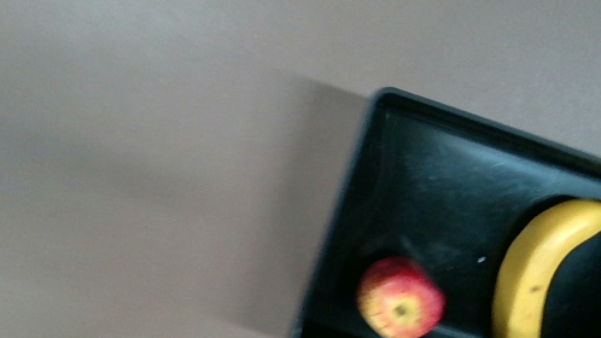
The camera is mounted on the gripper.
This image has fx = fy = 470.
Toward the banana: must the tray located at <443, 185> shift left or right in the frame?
right
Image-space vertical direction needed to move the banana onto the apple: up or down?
down
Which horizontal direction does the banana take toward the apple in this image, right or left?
left
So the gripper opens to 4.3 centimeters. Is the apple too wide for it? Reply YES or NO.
YES
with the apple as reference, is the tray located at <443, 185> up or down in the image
up
